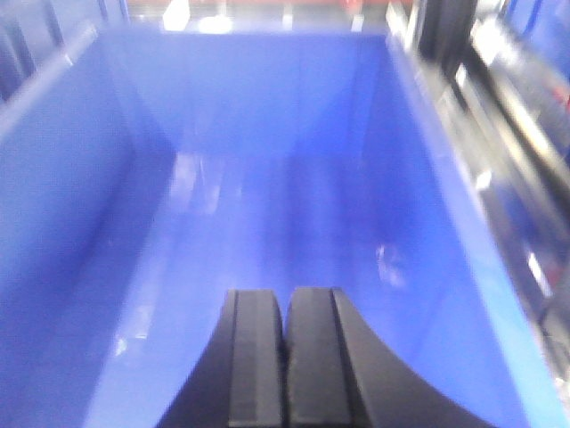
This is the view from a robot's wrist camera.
[request] Find how much deeper the surface at (172, 395) is than the surface at (260, 305) in this image. I need it in centimeters.
[reply] around 25 cm
[request] How far is the surface at (399, 117) from where the picture was taken, in centimeters?
[reply] around 42 cm
[request] From the camera, how far is the surface at (213, 207), in centimeters?
[reply] around 52 cm
